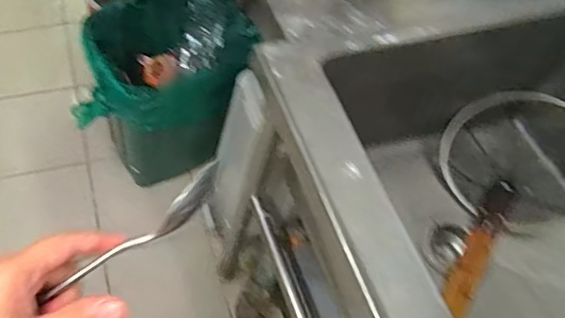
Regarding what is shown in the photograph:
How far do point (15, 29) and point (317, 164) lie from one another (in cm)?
147.6

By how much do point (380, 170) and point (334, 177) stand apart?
37.2cm

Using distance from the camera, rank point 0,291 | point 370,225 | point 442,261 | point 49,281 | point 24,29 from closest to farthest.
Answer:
1. point 0,291
2. point 49,281
3. point 370,225
4. point 442,261
5. point 24,29

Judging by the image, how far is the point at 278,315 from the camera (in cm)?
115.9

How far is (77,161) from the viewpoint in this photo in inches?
59.42

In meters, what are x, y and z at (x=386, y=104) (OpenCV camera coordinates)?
(0.195, -0.110, 1.064)

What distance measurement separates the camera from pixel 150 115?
1166 mm

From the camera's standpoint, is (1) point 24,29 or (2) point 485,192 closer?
(2) point 485,192

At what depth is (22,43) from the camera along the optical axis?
5.302ft

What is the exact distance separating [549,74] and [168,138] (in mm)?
883

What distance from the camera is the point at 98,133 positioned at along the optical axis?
1.408 meters

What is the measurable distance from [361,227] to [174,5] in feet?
2.923

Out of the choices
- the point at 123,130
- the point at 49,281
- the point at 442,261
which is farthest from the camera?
the point at 123,130

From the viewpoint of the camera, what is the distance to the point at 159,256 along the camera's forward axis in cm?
156.1

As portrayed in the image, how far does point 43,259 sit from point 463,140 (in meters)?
0.909

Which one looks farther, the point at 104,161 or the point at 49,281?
the point at 104,161

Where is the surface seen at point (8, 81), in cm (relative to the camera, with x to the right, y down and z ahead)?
(-96.3, -27.2, 160.0)

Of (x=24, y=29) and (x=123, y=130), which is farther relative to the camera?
(x=24, y=29)

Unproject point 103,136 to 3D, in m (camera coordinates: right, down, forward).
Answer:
(-0.534, -0.066, 1.415)

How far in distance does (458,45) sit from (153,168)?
2.757 ft

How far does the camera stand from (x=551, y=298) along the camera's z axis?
35.61 inches

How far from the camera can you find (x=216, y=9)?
121.9cm

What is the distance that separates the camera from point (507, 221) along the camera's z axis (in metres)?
0.978
